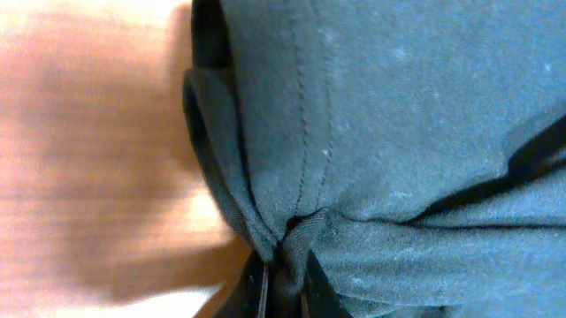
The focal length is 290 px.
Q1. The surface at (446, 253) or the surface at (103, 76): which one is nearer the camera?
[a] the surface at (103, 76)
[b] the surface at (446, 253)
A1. [a]

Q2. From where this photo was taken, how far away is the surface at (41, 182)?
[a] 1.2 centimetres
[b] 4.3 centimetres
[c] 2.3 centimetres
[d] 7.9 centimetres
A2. [d]

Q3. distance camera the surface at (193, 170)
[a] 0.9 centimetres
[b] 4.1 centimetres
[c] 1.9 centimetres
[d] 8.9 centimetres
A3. [d]

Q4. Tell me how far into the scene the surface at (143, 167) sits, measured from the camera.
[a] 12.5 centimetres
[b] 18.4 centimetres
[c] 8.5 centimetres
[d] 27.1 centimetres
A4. [c]

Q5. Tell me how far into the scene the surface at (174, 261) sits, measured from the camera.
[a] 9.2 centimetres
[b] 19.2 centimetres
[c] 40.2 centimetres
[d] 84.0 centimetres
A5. [a]

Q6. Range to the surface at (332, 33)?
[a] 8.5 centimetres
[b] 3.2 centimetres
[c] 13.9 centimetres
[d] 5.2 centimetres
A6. [a]

